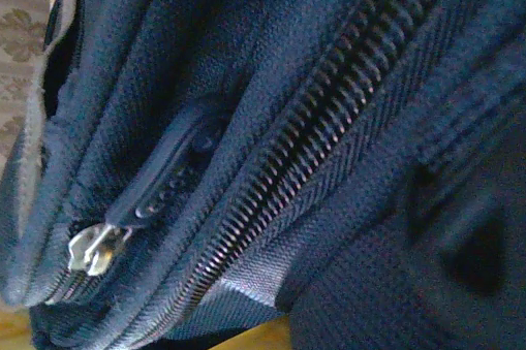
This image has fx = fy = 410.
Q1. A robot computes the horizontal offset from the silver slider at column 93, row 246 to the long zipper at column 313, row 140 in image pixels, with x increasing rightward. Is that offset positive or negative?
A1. positive

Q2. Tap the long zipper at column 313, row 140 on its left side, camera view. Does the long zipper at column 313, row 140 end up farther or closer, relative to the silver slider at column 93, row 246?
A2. farther

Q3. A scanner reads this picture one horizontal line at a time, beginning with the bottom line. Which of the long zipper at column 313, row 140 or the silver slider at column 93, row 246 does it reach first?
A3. the silver slider

